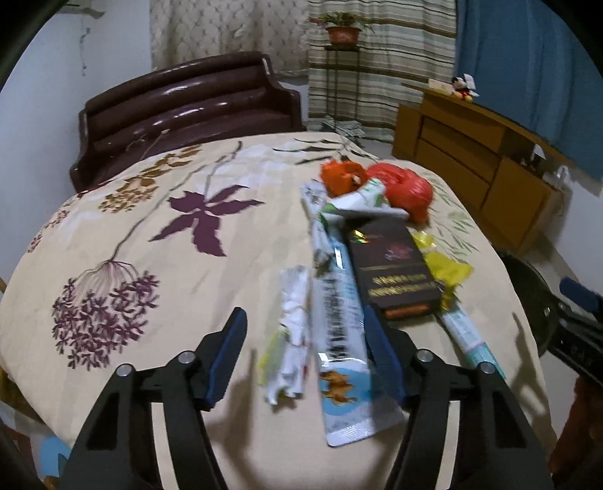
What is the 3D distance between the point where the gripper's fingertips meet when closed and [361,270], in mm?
51

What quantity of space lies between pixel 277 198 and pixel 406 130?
69.00 inches

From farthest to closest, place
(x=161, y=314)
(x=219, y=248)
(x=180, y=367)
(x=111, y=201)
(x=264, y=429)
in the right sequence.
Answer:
1. (x=111, y=201)
2. (x=219, y=248)
3. (x=161, y=314)
4. (x=264, y=429)
5. (x=180, y=367)

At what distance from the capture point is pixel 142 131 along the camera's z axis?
1373 millimetres

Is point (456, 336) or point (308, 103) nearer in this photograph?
point (456, 336)

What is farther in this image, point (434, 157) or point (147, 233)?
point (434, 157)

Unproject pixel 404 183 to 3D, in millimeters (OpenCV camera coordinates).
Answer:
(102, -72, 216)

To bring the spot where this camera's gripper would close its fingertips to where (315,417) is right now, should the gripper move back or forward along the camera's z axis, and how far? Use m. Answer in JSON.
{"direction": "back", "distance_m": 0.025}

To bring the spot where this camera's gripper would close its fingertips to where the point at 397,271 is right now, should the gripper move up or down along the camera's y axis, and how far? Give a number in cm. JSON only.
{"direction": "up", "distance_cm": 2.2}

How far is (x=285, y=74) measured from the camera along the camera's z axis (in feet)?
5.99

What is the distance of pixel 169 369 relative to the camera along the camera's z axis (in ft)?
0.21

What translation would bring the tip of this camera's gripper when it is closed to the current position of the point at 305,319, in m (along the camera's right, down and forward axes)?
(0.000, 0.007, 0.013)

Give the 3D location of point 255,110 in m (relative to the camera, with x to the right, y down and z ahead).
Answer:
(-0.443, -1.285, 1.760)

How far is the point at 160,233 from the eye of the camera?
0.22 m

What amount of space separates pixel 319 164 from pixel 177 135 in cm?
166.1

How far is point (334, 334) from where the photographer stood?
128mm

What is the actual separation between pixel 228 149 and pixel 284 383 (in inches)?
17.54

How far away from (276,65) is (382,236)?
2467 millimetres

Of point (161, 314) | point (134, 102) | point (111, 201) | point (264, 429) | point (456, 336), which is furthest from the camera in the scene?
point (134, 102)

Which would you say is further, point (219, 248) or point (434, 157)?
point (434, 157)

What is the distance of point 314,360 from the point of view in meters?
0.13

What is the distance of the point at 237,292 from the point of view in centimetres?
16.7

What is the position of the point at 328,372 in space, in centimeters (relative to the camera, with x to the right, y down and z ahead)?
(1.3, 6.4, 11.2)

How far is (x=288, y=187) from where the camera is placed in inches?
10.72

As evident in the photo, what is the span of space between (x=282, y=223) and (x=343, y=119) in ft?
6.87

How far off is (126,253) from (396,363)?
261 millimetres

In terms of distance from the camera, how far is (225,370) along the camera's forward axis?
0.08 metres
